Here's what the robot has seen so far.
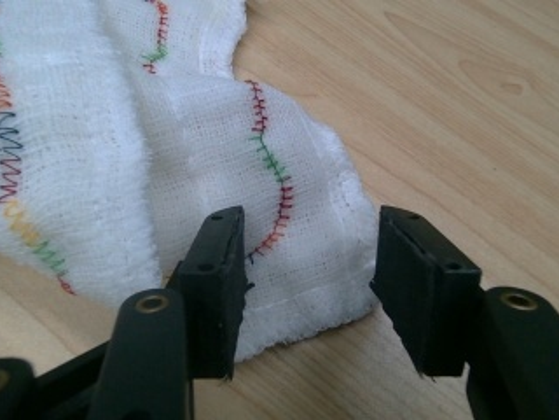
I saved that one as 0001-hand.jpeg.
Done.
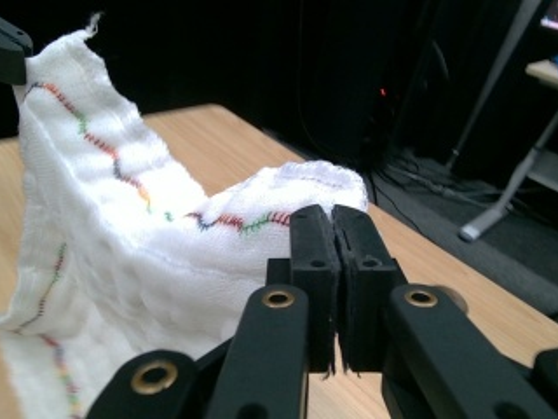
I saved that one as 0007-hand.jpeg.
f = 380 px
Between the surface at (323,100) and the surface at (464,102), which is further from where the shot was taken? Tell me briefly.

The surface at (464,102) is more distant.

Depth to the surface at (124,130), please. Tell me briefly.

About 21.7 cm.

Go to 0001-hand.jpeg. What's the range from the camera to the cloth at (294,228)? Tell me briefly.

It's 9.8 cm away.

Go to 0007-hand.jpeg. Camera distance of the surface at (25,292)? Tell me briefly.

About 27.9 cm from the camera.

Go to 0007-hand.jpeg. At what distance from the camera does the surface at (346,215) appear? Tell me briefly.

The camera is 10.4 cm from the surface at (346,215).

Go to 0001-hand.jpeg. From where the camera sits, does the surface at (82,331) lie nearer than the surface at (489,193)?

Yes.

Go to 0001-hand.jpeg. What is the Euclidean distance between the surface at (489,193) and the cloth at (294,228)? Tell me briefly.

roughly 8.1 cm

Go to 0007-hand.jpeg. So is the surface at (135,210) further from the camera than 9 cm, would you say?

Yes.

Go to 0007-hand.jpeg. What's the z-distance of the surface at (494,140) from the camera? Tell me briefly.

The camera is 186.3 cm from the surface at (494,140).

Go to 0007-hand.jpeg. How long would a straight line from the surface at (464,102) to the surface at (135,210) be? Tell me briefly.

The distance is about 203.6 cm.

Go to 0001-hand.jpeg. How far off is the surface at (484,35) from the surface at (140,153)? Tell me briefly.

Around 16.4 cm.

